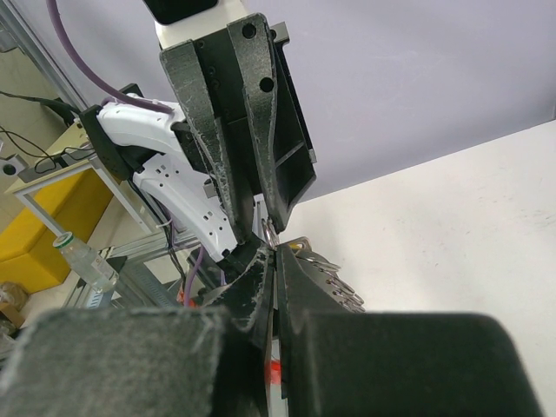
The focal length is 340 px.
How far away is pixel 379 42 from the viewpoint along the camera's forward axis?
0.686 meters

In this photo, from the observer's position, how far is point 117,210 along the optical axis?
2852 mm

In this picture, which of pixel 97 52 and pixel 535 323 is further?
pixel 97 52

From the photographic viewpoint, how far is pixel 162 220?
0.885m

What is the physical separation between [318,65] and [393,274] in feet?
1.472

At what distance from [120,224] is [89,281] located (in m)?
1.996

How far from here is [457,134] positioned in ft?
2.697

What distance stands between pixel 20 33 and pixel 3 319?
217.2 centimetres

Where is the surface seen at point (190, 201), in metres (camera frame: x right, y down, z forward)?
(-0.141, -0.014, 0.538)

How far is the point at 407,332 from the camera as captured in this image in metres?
0.033

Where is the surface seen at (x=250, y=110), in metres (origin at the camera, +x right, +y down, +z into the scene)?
(-0.015, -0.052, 0.175)

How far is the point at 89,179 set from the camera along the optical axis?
2792mm

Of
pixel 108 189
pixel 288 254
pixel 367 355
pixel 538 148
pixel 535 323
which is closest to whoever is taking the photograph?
pixel 367 355

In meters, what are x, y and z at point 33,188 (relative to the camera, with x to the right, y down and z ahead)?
(-1.364, -0.126, 1.855)

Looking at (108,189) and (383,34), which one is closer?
(383,34)

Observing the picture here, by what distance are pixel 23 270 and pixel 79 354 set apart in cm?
276.3

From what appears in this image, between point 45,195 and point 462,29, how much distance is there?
292.9cm

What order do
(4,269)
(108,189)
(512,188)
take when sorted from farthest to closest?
(108,189) → (4,269) → (512,188)

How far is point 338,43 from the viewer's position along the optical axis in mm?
683

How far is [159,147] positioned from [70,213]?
2.500 m

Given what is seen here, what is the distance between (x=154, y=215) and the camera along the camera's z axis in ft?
2.866

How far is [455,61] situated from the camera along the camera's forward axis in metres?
0.716

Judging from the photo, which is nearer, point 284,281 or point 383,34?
point 284,281
